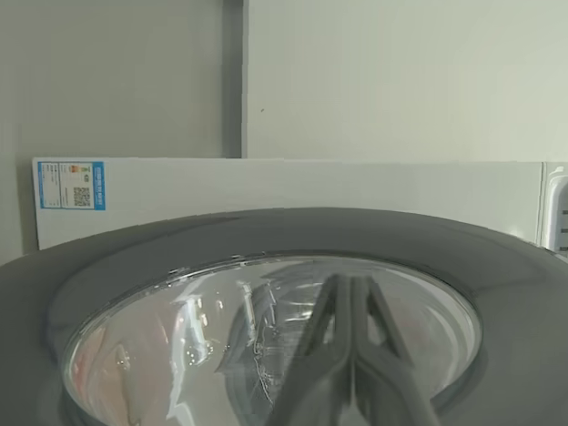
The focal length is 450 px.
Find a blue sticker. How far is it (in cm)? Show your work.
Location: (71, 183)
Edges: (69, 210), (70, 161)
Span in pixels = √((70 - 69)² + (210 - 161)²) = 49 px
Actual span ≈ 6.7 cm
Depth = focal length × actual span / span in pixels = 450 × 6.7 / 49 = 61.5 cm
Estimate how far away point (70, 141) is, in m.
0.676
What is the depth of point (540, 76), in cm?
98.0
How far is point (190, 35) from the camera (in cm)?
98.8
